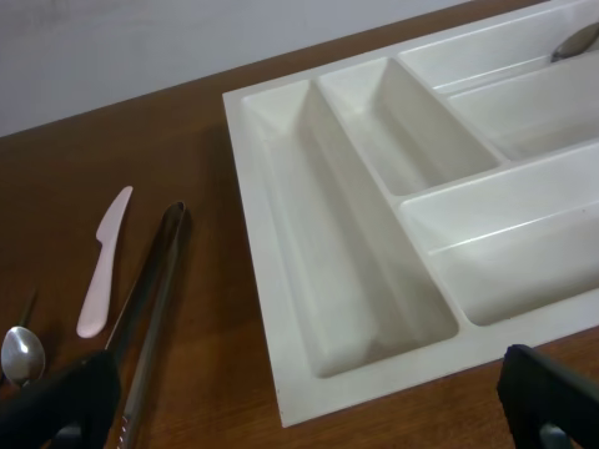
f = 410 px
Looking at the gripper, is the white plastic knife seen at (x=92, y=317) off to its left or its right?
Left
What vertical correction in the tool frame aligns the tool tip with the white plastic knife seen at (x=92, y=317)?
11.6 cm down
